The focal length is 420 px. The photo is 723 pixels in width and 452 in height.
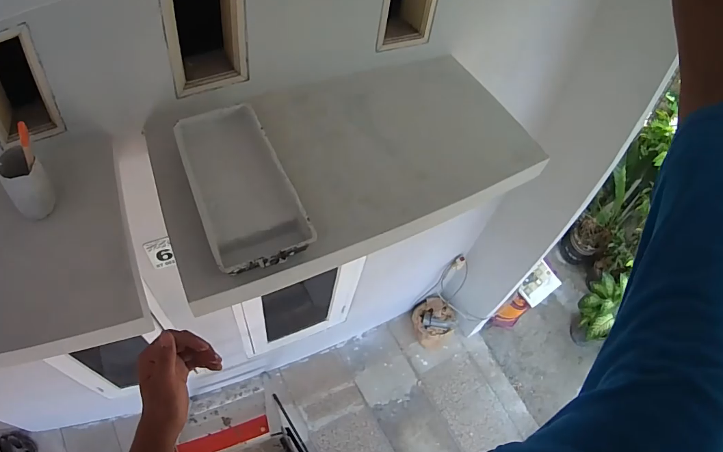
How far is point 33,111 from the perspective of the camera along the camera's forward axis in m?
0.615

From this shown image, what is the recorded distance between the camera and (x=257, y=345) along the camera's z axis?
2.082 meters

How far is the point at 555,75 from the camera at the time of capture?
4.441 feet

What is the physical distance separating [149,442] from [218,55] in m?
0.716

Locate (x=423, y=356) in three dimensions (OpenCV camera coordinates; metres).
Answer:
(0.430, 0.895, 2.761)

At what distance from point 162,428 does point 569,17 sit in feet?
4.814

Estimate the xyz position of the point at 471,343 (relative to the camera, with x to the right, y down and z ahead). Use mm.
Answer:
(788, 858, 2870)

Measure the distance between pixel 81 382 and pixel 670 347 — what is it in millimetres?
2184

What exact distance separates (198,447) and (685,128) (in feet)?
3.595

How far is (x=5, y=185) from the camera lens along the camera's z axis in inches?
19.76

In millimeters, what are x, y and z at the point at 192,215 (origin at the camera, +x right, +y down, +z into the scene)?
(-265, -10, 627)

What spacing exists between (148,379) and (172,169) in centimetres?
39.3

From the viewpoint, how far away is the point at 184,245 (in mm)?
614

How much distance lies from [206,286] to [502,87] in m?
1.052

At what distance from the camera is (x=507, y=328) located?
3.005 m

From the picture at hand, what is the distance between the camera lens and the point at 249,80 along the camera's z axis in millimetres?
796

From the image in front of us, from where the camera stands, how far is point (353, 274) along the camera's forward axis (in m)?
1.916

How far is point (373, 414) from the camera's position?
250.6cm
